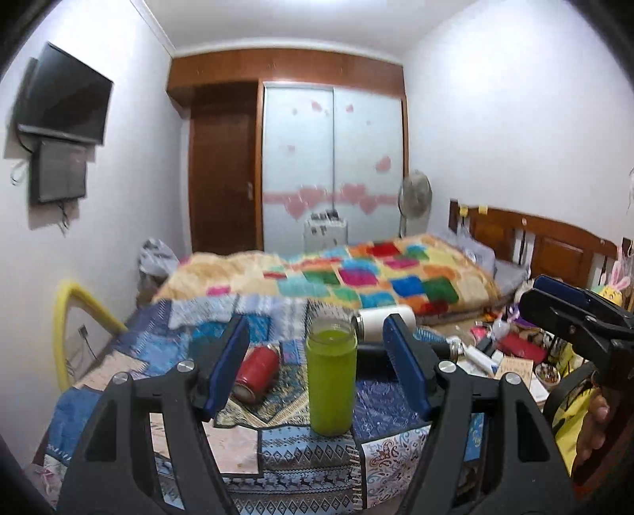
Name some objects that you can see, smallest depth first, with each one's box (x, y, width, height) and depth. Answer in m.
- green bottle: [305, 319, 52, 117], 0.258 m
- red bottle: [232, 346, 47, 58], 0.369 m
- white bottle: [352, 305, 64, 37], 0.496 m
- colorful blanket: [156, 235, 343, 82], 1.065 m
- white plastic bag: [139, 238, 40, 41], 1.615 m
- electric fan: [398, 170, 34, 67], 1.939 m
- white suitcase: [304, 210, 44, 43], 2.043 m

